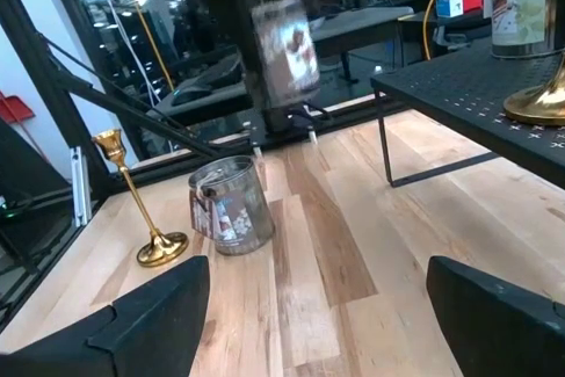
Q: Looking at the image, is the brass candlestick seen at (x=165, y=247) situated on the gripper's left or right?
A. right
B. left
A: B.
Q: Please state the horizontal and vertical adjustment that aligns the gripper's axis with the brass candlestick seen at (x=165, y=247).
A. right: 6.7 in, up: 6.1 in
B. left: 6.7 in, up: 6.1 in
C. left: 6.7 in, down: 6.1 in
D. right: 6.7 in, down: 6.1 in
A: C.
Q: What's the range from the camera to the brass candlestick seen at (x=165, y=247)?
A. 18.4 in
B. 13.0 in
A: A.
